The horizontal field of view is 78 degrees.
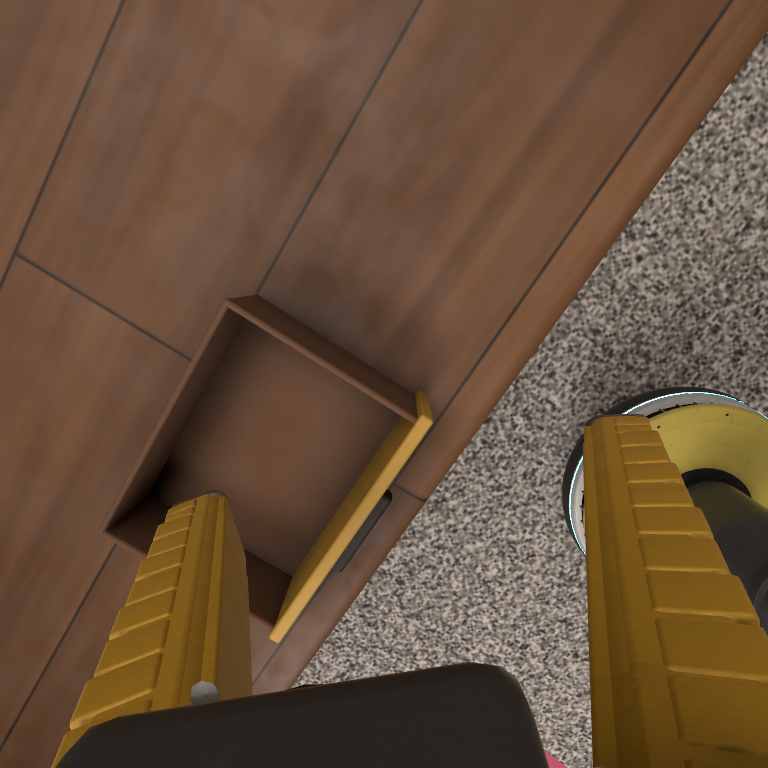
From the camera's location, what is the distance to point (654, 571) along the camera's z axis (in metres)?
0.080

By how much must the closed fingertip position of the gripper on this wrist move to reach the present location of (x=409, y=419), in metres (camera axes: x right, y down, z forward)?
(0.006, -0.018, 0.087)

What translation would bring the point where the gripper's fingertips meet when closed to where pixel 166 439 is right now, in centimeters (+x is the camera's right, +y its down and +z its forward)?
(-13.8, -0.4, 11.6)

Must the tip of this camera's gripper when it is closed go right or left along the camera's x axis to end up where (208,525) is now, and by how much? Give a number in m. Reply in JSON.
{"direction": "left", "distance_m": 0.059}

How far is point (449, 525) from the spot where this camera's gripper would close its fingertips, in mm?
1168

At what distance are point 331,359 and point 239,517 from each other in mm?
143

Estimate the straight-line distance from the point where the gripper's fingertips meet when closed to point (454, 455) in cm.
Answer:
15.6

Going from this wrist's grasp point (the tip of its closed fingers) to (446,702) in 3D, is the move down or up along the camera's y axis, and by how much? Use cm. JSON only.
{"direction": "up", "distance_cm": 1.8}

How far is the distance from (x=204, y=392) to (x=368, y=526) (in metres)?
0.133

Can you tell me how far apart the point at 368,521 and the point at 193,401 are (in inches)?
5.05

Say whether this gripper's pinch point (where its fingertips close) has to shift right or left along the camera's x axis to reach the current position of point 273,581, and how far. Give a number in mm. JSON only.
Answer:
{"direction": "left", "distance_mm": 82}

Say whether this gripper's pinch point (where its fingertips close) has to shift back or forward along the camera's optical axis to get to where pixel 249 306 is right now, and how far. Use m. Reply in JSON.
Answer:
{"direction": "forward", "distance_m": 0.089}

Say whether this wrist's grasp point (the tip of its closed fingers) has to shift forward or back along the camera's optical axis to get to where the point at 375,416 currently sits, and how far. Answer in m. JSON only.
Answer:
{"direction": "forward", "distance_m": 0.139}

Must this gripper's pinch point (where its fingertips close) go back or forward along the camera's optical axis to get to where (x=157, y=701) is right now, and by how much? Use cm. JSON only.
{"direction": "back", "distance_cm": 8.9}

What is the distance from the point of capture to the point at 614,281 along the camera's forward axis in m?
1.113

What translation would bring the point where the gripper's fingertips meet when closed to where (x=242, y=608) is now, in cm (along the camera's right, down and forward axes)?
(-4.6, 2.4, -3.7)

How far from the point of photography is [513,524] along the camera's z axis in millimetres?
1261

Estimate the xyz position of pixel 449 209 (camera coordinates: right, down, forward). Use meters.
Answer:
(0.039, -0.104, 0.280)

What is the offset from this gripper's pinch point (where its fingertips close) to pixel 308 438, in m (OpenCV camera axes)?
(-0.057, -0.002, 0.144)

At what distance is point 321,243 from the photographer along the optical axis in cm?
28.7
